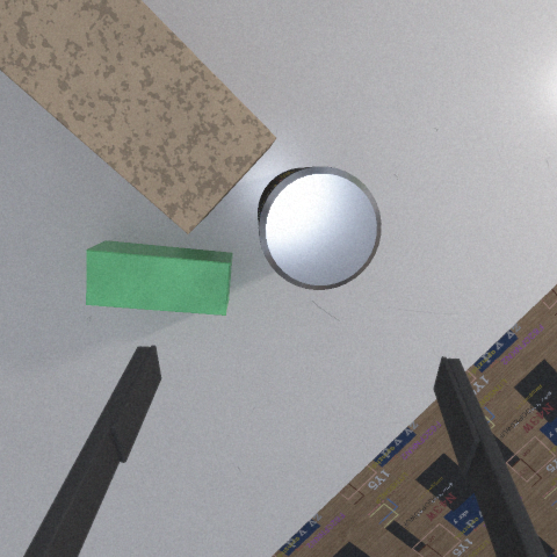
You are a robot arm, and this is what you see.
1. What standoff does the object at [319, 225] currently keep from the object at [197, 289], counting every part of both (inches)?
1.2 inches
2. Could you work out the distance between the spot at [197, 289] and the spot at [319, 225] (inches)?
4.7 inches
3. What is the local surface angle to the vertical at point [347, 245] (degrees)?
90°
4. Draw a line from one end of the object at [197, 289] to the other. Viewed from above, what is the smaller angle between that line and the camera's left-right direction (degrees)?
6°
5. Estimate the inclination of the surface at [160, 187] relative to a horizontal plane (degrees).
0°
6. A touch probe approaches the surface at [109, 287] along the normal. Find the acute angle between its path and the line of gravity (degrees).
0°
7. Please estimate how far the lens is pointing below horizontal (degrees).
76°
